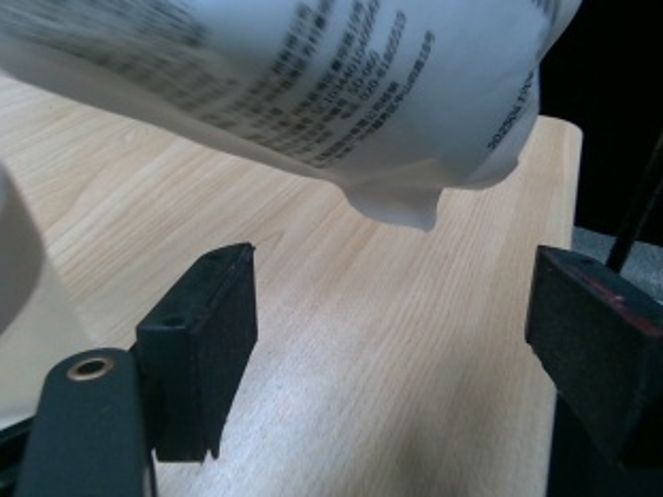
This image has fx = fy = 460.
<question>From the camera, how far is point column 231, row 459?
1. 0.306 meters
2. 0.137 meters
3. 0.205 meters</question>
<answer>2</answer>
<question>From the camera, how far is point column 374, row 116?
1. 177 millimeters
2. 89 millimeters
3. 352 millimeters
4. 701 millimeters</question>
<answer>2</answer>
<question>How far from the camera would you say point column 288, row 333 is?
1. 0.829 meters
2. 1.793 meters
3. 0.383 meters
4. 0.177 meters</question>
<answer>4</answer>
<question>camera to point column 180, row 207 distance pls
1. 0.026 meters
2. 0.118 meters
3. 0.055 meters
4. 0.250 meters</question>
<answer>4</answer>
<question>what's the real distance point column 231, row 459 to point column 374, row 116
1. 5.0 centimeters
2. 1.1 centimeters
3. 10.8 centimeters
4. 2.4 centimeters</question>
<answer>3</answer>
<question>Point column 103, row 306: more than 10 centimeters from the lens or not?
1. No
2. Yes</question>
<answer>2</answer>
